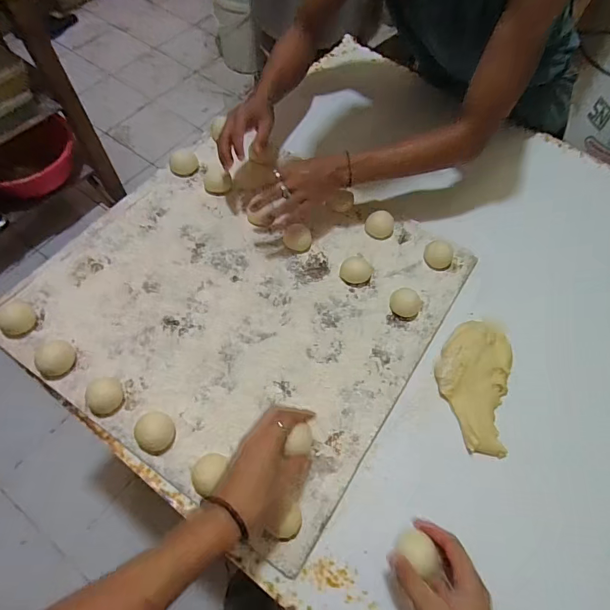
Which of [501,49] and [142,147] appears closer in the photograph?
[501,49]

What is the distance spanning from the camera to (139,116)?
2146 millimetres

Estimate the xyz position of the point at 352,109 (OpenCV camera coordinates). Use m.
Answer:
(0.103, -0.421, 0.882)

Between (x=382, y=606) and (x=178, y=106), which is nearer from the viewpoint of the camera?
(x=382, y=606)

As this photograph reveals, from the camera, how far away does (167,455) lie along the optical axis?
0.546 metres

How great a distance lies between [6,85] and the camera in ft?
4.068

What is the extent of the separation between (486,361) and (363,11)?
184.3 cm

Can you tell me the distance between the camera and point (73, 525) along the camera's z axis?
139.3cm

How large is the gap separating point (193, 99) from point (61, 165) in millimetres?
1048

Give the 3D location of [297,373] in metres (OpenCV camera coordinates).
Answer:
(-0.011, 0.102, 0.606)

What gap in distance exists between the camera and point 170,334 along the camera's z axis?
621 millimetres

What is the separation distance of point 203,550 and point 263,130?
580 millimetres

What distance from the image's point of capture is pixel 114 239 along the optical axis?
2.278ft

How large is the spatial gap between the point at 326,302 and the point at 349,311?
39 mm

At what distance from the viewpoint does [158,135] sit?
213.9 cm

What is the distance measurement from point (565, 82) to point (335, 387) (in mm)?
797

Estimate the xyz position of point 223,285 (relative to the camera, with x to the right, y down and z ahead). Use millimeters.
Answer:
(-132, -33, 670)

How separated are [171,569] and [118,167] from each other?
5.293ft

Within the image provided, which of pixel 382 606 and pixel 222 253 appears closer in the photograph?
pixel 382 606

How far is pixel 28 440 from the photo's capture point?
4.478 feet

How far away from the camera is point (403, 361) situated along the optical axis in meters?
0.628

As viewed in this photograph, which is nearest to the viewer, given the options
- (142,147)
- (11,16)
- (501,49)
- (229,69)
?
(501,49)

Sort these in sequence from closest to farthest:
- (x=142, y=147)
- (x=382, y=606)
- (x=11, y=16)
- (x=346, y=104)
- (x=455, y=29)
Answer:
(x=382, y=606)
(x=455, y=29)
(x=346, y=104)
(x=11, y=16)
(x=142, y=147)
